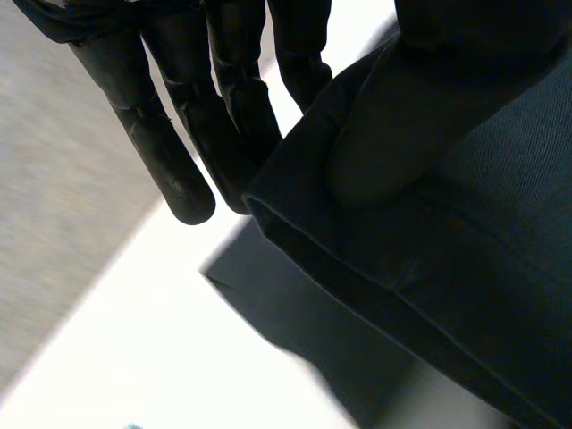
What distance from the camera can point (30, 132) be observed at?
55.1cm

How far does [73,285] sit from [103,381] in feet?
0.908

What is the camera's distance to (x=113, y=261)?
649mm

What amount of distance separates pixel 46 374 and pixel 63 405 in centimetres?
12.7

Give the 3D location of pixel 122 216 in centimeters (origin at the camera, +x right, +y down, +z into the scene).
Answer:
(-30.4, -0.2, 64.9)

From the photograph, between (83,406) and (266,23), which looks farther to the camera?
(266,23)

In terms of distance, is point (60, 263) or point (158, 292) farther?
point (60, 263)

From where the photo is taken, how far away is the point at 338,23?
658mm

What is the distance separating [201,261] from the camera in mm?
437

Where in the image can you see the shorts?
[420,267]

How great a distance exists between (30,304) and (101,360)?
245 millimetres

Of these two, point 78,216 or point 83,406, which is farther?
point 78,216

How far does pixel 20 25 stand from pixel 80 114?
143 mm

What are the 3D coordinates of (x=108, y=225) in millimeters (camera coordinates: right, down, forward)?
(-325, 15, 637)

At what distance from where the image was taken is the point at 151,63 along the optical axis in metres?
0.635

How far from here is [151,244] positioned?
57.7cm

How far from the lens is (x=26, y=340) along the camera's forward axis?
59.0 centimetres

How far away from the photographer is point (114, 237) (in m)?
0.646
